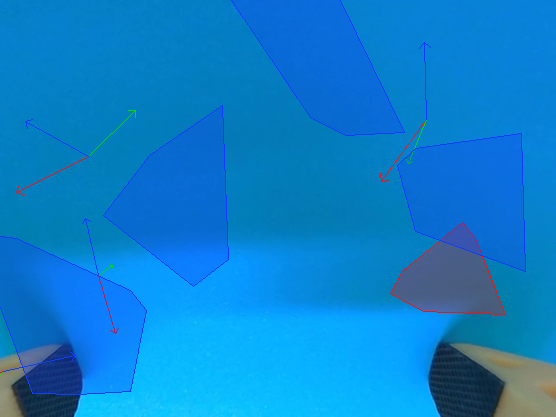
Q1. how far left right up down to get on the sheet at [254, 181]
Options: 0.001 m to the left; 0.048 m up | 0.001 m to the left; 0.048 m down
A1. 0.001 m to the left; 0.048 m up

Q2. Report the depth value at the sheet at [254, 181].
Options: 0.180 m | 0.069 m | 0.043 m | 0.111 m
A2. 0.069 m

